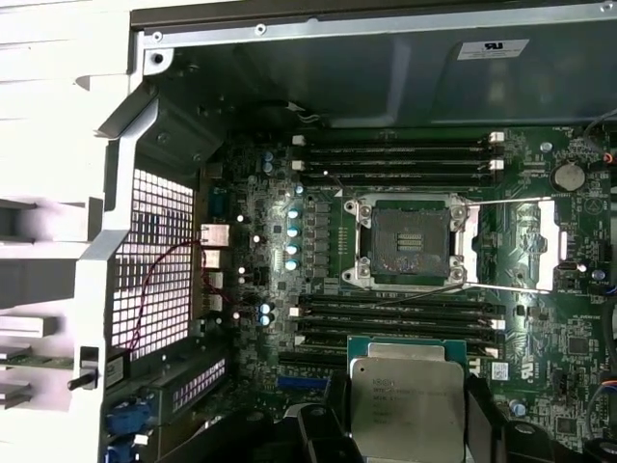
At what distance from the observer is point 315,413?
0.366 ft

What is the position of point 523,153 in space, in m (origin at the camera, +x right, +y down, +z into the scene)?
(0.135, -0.053, 0.237)

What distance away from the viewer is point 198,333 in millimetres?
245

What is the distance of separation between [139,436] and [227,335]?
9.5 cm

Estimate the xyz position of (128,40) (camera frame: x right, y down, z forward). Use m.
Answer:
(-0.072, -0.081, 0.154)

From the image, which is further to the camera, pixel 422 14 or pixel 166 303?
pixel 166 303

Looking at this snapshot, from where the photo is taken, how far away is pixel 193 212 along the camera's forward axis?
0.792 feet

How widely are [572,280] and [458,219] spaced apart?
0.245 ft

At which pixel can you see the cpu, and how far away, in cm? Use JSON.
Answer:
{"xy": [406, 403], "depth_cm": 14.0}

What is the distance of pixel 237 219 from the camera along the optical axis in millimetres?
266

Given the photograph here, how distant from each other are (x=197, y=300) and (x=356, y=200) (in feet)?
0.401

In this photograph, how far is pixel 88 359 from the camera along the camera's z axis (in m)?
0.151

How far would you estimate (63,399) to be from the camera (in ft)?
0.952

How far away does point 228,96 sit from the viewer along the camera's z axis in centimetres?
21.0

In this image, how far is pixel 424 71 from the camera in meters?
0.178

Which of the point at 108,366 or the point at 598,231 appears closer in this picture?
the point at 108,366

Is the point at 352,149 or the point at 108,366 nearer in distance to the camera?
the point at 108,366

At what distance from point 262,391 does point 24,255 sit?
225 mm
